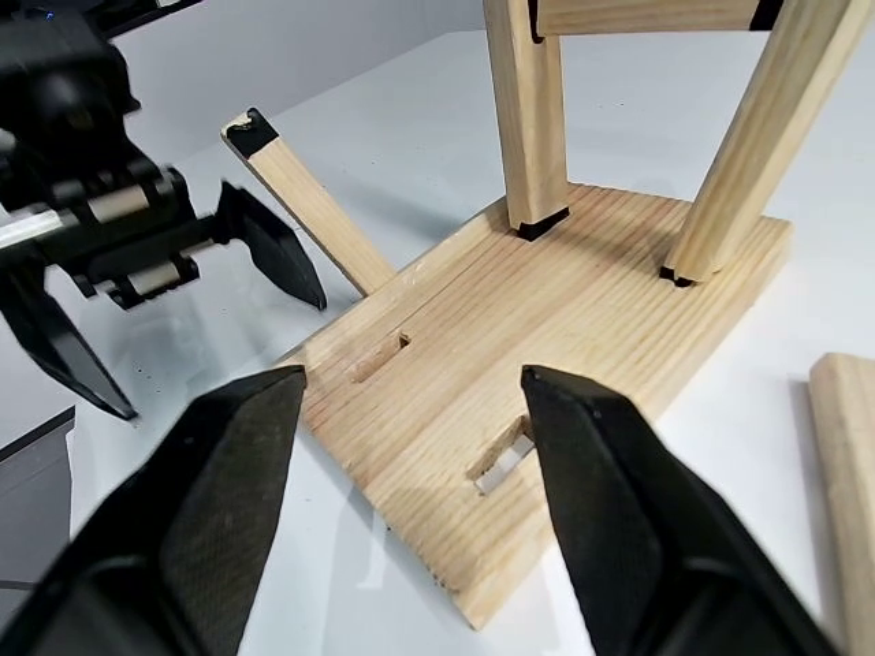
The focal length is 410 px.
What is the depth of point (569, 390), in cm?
8.2
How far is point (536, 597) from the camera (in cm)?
14.3
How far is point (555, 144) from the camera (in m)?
0.23
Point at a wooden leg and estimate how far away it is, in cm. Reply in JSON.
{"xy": [815, 34], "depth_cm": 11.8}
